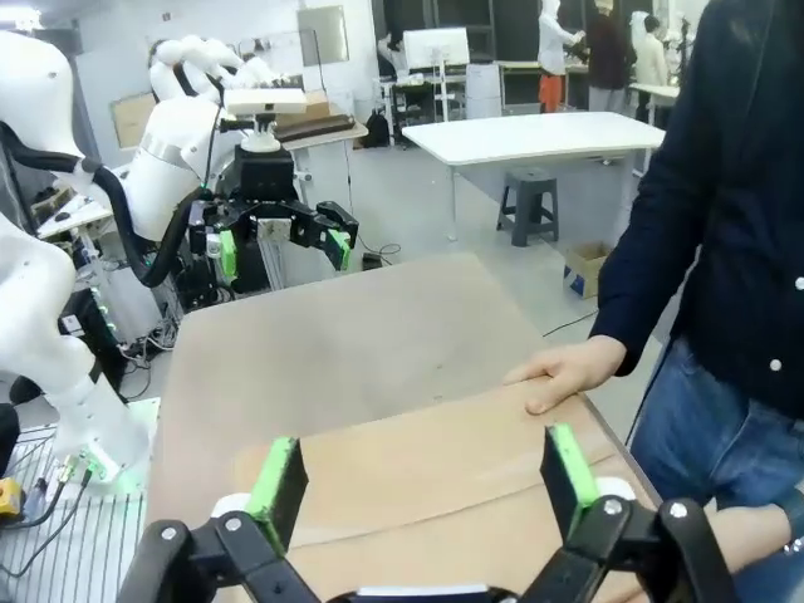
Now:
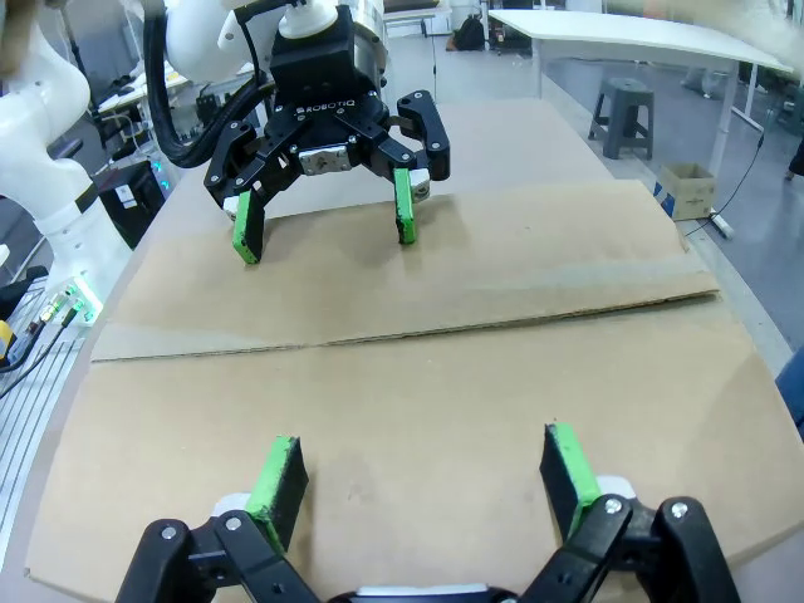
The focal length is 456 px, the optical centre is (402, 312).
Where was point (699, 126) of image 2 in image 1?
[599, 197]
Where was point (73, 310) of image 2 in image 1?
[88, 471]
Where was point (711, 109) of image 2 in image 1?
[612, 177]
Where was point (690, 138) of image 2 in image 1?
[592, 212]
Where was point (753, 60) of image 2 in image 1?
[647, 146]
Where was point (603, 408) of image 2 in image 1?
[555, 534]
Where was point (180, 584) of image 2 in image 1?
on the gripper
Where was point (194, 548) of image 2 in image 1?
on the gripper
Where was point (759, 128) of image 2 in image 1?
hidden
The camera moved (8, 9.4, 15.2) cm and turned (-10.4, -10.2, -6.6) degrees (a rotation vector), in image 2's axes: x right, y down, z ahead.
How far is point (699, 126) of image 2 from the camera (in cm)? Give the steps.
Match in image 1: (599, 197)
Lens distortion: too large to triangulate
Depth by eye ≈ 250.1 cm
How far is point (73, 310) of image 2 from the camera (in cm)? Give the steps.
Match in image 1: (88, 471)
Lens distortion: too large to triangulate
Depth by eye ≈ 58.2 cm
